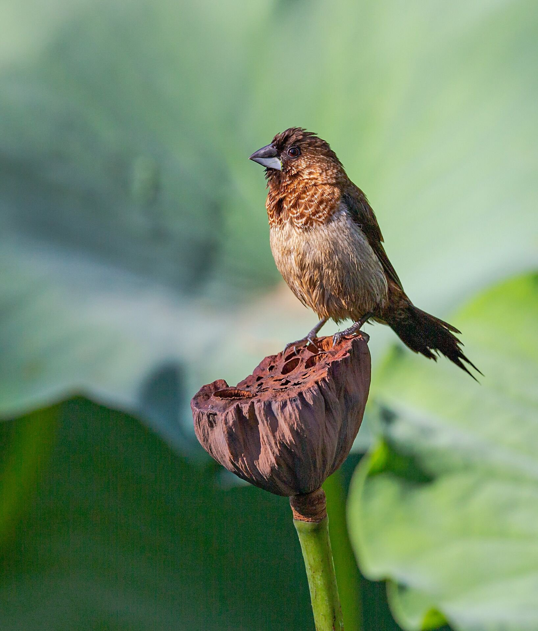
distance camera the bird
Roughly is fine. Approx. 14 inches.
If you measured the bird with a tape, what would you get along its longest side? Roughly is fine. Approx. 4 inches.
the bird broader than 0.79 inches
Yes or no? Yes.
